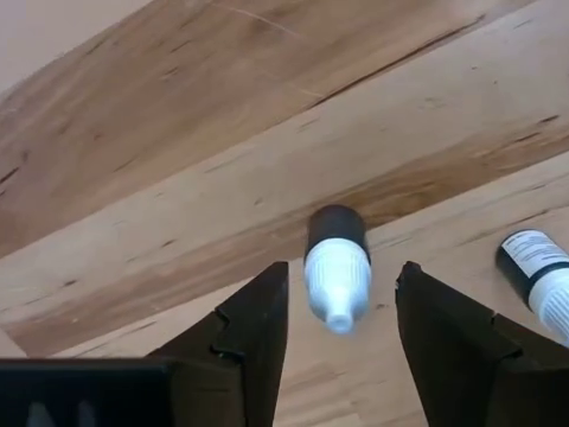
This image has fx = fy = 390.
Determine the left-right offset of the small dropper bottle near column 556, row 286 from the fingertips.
5.5 centimeters right
